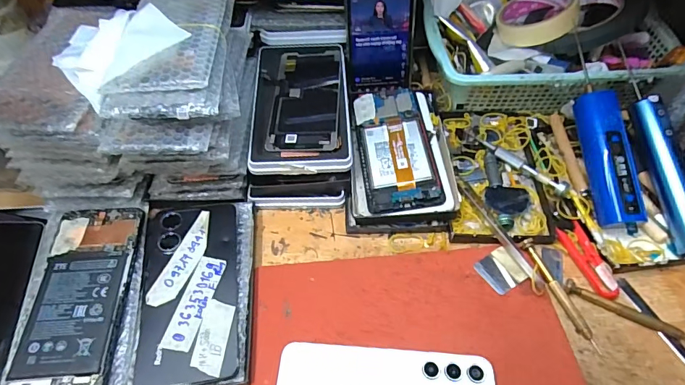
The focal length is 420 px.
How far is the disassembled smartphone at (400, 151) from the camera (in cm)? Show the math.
Edge pixels: (384, 91), (410, 210)
Real size across the line of sight ≈ 12.7 cm
Apparent size = √((410 − 384)² + (210 − 91)²) = 122 px
Depth = focal length × real size ÷ apparent size = 420 × 12.7 ÷ 122 = 43.7 cm
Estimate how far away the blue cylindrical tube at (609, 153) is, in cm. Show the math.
Edge pixels: (598, 91), (630, 234)
Real size across the line of sight ≈ 14.1 cm
Apparent size = √((630 − 598)² + (234 − 91)²) = 147 px
Depth = focal length × real size ÷ apparent size = 420 × 14.1 ÷ 147 = 40.3 cm
